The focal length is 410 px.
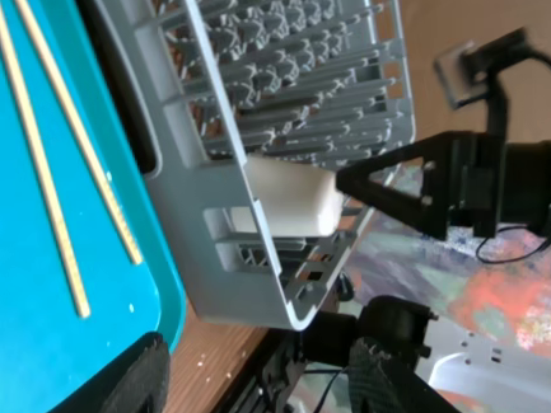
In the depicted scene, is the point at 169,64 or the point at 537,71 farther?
the point at 537,71

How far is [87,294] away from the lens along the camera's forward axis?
0.957 ft

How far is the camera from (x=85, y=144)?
28.9 centimetres

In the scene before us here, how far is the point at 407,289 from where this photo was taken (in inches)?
42.53

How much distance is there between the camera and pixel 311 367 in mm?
506

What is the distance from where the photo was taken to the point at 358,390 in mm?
89

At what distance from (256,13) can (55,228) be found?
1.064 ft

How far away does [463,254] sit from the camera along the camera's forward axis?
976mm

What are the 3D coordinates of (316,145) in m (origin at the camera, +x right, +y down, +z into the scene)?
(0.044, -0.067, 0.458)

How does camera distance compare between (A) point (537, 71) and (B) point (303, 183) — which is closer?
(B) point (303, 183)

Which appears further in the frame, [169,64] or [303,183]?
[303,183]

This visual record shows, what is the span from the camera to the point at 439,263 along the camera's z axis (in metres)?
1.011

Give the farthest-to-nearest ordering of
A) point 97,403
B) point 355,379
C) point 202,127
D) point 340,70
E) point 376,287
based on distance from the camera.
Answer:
point 376,287 > point 340,70 > point 202,127 > point 355,379 > point 97,403

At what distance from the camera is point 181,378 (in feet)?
1.223

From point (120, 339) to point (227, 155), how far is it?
0.165 m

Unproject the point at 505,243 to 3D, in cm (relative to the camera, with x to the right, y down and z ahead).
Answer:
(50.7, 8.1, 92.4)

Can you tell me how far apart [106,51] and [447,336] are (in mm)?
408

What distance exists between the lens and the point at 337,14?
65.2cm

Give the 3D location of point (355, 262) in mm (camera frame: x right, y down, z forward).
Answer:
(215, 151, 1127)

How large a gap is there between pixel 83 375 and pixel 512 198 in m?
0.316

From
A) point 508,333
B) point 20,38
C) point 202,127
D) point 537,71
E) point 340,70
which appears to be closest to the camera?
point 20,38

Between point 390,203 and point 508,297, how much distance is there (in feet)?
2.818

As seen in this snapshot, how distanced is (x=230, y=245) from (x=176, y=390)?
0.147m
